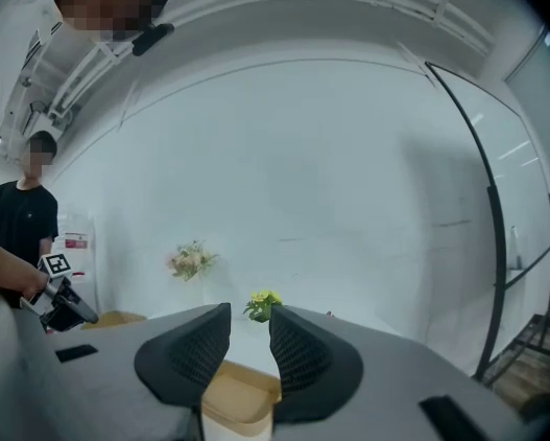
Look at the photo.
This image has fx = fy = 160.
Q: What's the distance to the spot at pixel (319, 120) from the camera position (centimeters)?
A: around 68.7 cm
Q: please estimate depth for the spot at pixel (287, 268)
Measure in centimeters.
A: around 58.8 cm
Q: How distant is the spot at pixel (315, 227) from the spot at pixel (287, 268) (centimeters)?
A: around 18.9 cm
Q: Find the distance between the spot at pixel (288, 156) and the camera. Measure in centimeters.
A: around 66.4 cm
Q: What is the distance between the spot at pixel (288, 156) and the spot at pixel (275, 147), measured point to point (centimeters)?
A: around 7.5 cm
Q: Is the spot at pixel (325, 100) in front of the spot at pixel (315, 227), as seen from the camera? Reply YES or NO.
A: NO
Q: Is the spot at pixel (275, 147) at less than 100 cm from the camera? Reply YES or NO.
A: YES
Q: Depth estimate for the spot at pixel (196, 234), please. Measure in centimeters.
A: around 63.5 cm
